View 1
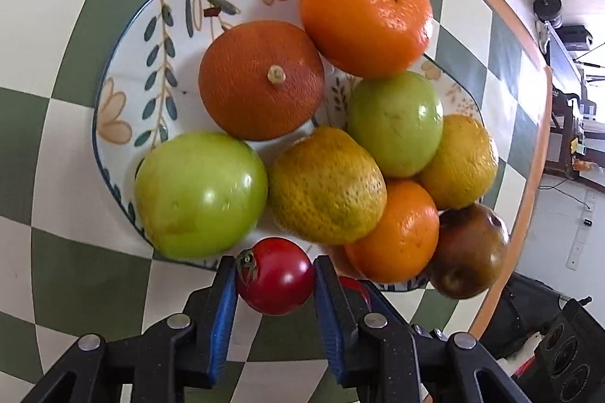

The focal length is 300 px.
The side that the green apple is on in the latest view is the left.
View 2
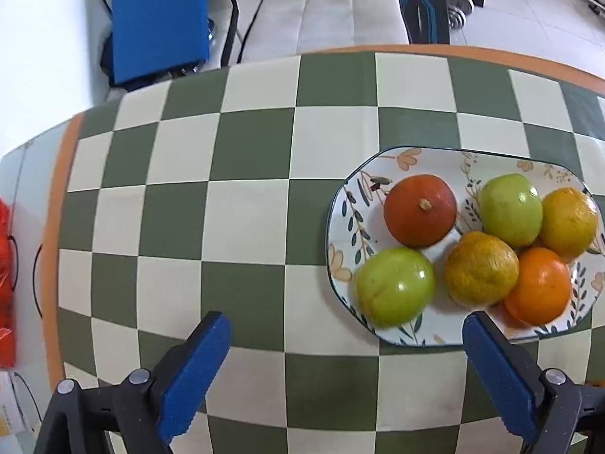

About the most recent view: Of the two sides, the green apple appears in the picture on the right.
